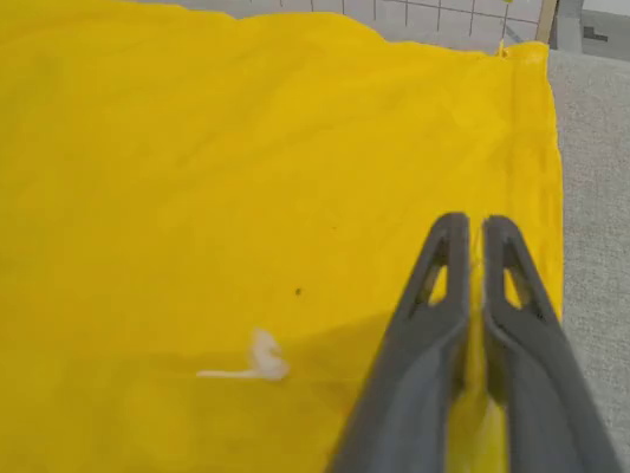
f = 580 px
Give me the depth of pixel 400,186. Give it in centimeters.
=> About 23.3 cm
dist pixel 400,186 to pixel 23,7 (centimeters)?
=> About 23.7 cm
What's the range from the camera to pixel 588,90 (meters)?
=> About 0.286 m
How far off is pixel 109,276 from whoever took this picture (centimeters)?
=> About 21.4 cm
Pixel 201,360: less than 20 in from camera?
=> Yes
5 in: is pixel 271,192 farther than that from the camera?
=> Yes
